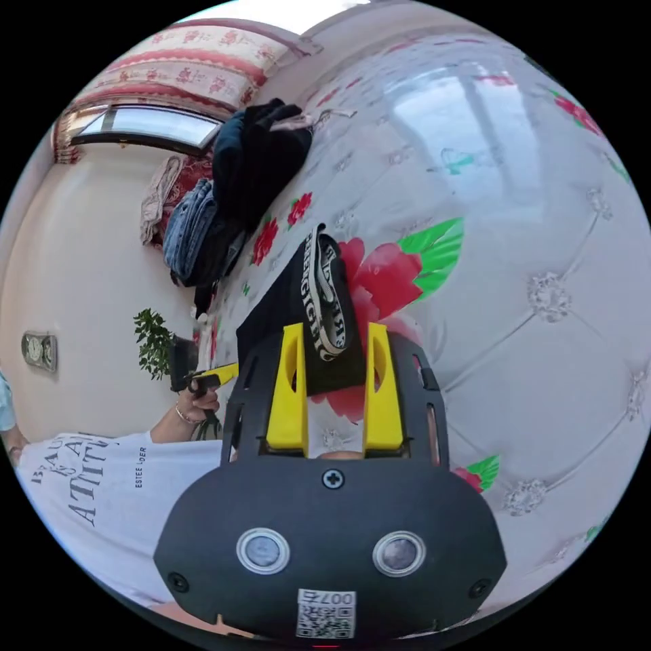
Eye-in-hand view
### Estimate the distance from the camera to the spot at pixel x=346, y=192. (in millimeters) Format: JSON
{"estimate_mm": 270}

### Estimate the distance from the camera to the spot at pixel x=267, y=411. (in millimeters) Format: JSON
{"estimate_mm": 70}

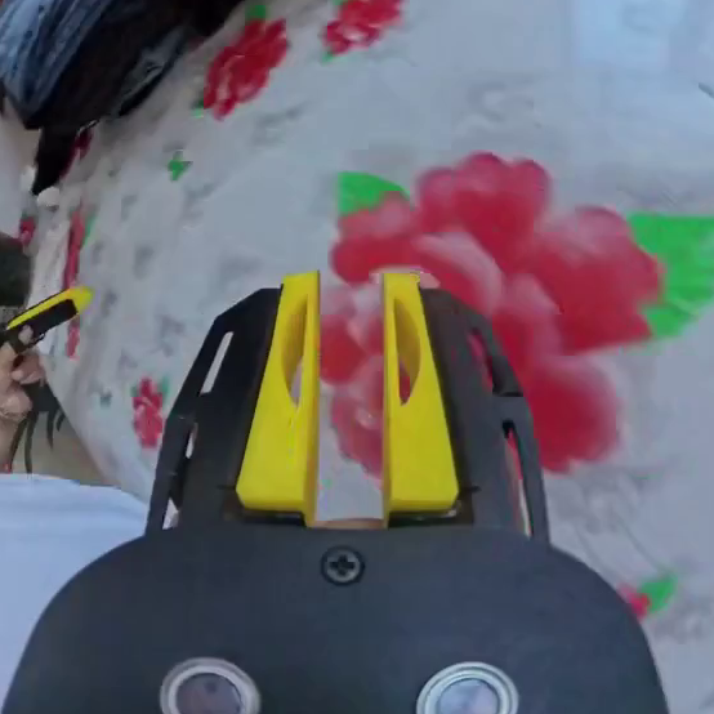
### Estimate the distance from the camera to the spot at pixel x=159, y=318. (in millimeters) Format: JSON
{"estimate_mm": 400}

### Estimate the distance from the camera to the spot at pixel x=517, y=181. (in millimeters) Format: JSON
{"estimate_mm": 191}

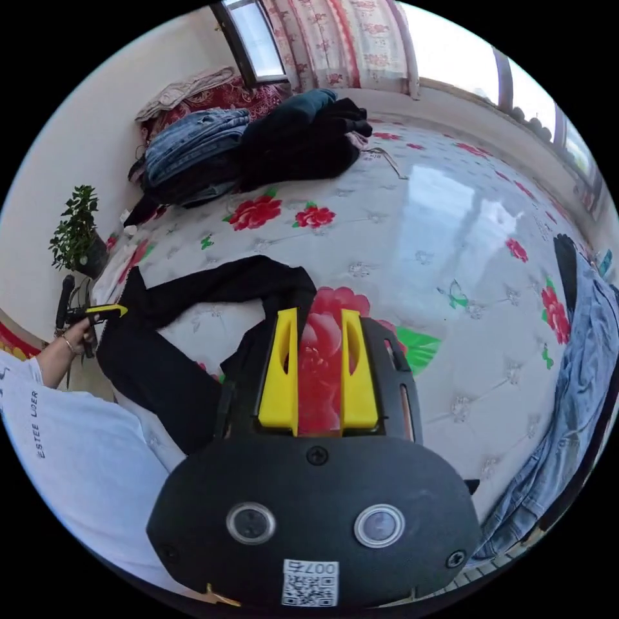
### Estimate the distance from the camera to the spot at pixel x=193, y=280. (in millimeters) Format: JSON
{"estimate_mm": 347}

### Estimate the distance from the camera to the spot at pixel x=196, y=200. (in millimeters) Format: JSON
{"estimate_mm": 542}

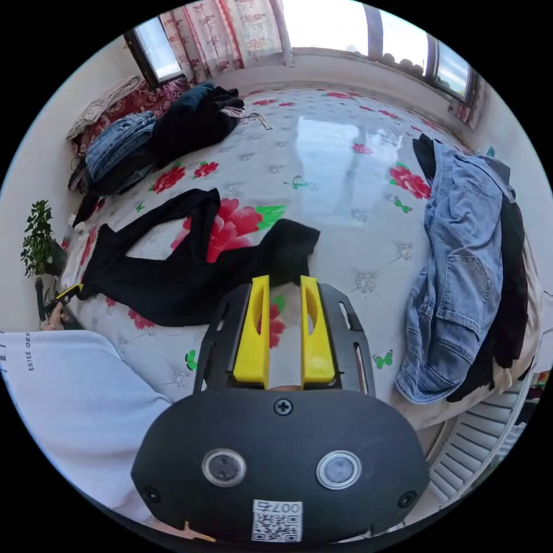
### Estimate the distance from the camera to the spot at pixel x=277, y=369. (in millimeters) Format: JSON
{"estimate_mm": 249}

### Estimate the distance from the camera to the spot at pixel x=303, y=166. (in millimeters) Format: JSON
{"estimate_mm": 389}

